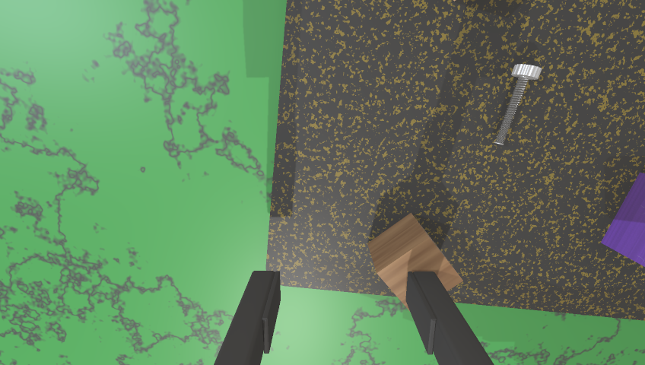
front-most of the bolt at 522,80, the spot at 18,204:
bolt at 522,80
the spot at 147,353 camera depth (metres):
0.213
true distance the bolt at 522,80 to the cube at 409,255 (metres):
0.104
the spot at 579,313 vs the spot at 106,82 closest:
spot at 106,82
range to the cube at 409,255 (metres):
0.157
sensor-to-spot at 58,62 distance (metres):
0.160
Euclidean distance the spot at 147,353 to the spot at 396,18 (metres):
0.256
